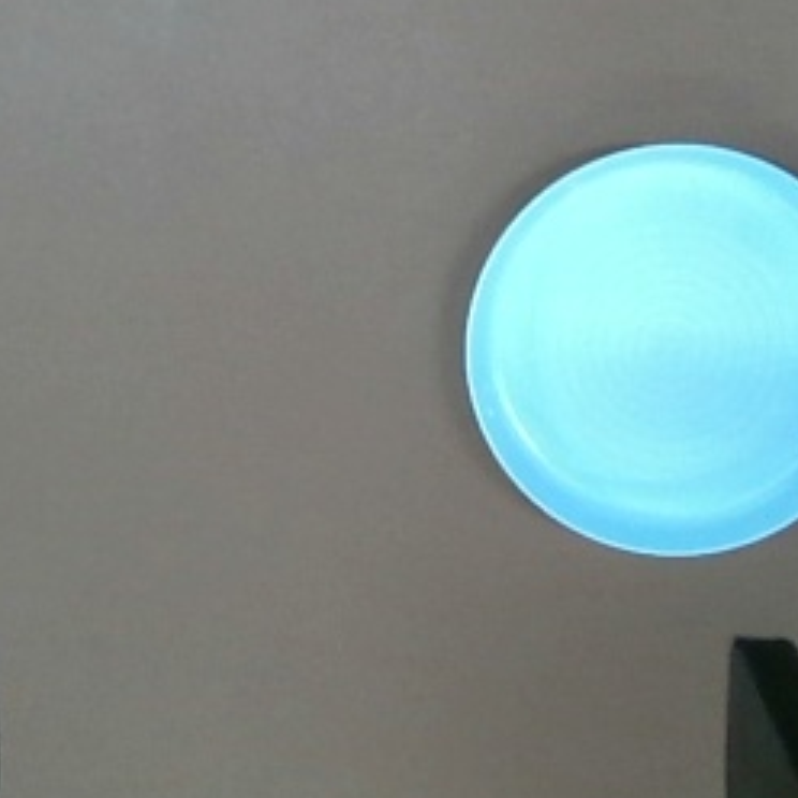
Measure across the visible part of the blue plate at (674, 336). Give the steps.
Physical span ≈ 18.6 cm
Edges: (678, 146), (678, 555)
Span in pixels = 555 − 146 = 409 px
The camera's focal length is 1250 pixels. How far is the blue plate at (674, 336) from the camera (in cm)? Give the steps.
Depth = focal length × physical span ÷ span in pixels = 1250 × 18.6 ÷ 409 = 56.8 cm
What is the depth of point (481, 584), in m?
0.593
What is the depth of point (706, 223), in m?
0.557
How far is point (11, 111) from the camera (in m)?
0.587
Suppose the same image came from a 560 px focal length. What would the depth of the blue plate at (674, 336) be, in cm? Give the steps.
Depth = focal length × physical span ÷ span in pixels = 560 × 18.6 ÷ 409 = 25.5 cm
